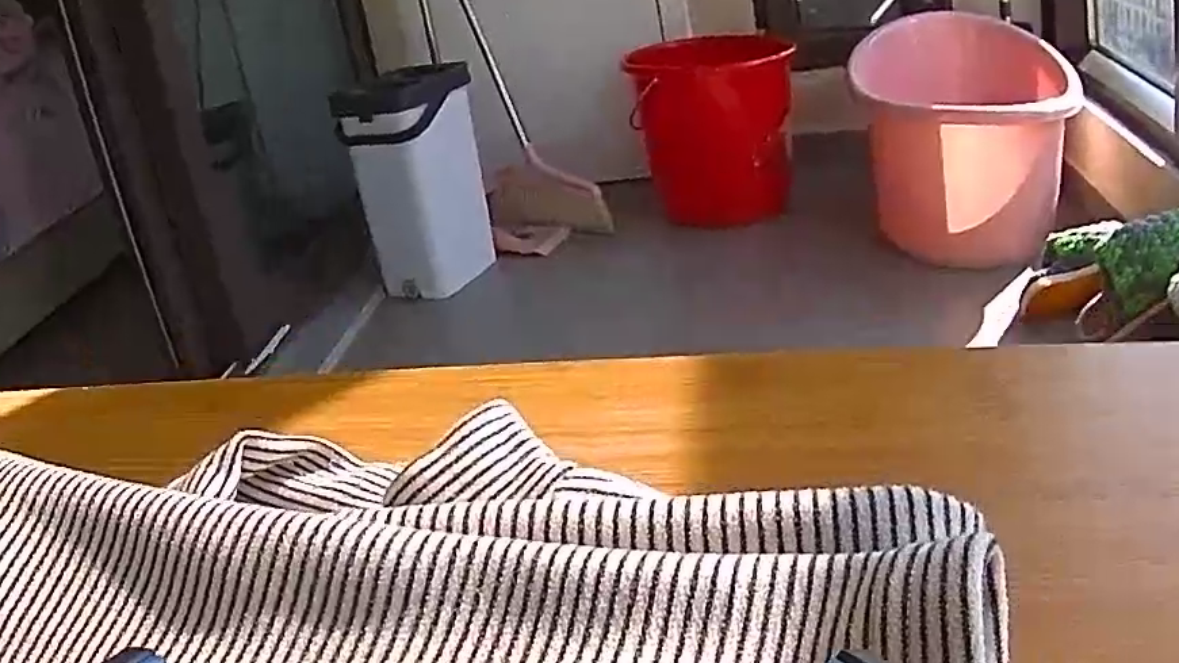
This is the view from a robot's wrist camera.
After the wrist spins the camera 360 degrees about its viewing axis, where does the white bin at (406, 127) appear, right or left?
left
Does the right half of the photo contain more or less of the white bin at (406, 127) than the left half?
less
